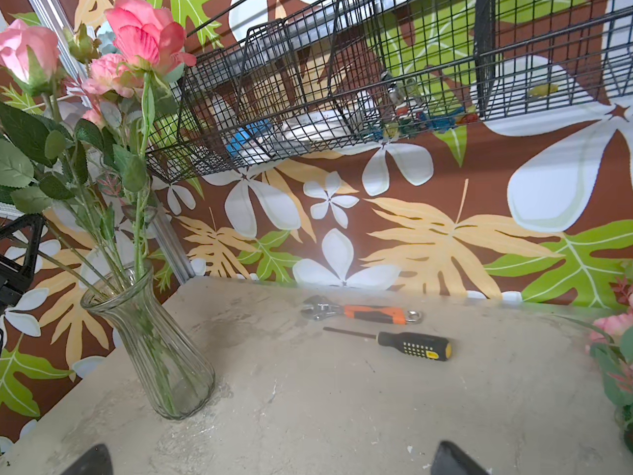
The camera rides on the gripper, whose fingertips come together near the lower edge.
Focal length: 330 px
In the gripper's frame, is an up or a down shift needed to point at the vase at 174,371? down
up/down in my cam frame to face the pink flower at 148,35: up
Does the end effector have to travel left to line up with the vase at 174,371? Yes
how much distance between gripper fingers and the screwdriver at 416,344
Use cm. 38.7
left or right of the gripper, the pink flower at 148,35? left
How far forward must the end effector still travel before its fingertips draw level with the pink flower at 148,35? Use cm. 29.8
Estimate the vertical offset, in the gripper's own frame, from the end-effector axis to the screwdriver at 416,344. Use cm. down 18.1
